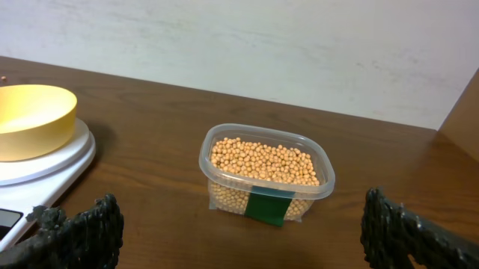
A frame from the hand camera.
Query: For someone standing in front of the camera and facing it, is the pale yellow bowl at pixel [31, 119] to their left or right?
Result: right
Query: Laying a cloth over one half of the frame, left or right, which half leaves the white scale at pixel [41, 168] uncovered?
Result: right
